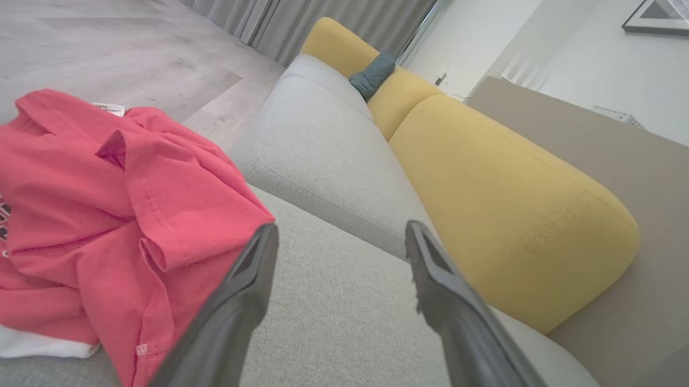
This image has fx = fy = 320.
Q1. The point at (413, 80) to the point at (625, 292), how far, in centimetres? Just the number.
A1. 152

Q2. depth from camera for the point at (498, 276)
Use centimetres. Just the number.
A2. 73

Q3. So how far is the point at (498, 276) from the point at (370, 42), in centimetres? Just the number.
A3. 331

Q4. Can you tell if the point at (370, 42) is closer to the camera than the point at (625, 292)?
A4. no

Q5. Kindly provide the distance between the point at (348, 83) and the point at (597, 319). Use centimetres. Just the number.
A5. 205

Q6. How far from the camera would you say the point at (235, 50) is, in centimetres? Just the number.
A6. 280

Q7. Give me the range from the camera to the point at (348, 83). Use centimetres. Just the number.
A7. 237

